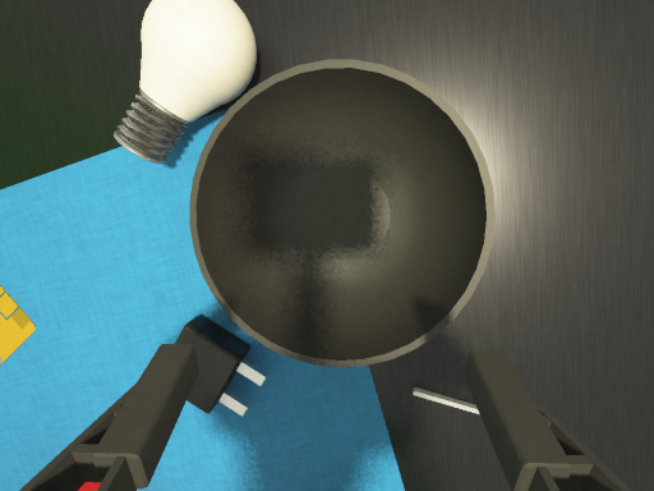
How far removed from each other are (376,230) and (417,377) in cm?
8.5

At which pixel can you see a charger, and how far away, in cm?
(217, 365), 19.8 cm

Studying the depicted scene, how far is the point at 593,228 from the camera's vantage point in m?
0.182

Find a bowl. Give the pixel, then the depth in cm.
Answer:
(341, 212), 19.3 cm

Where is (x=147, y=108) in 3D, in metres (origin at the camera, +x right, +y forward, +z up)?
(-0.082, 0.169, 0.062)

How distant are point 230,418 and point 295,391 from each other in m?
0.045

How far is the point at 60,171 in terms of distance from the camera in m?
0.217

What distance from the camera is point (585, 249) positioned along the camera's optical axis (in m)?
0.184

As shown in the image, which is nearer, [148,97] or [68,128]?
[148,97]

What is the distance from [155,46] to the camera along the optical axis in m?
0.152

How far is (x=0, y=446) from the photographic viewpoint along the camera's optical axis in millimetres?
252

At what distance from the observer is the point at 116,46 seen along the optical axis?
0.667ft

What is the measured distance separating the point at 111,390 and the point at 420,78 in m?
0.256

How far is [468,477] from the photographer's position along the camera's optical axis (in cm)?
20.9

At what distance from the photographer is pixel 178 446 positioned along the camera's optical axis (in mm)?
232

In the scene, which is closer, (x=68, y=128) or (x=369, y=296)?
(x=369, y=296)

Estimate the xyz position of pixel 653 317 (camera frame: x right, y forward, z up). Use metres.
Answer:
(0.161, 0.184, -0.036)

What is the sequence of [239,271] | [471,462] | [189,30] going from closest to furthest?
1. [189,30]
2. [239,271]
3. [471,462]

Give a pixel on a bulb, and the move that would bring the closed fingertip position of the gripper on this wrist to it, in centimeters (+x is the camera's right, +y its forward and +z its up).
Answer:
[185, 70], offset (-6.0, 5.3, 10.4)

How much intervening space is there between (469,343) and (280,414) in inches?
4.56
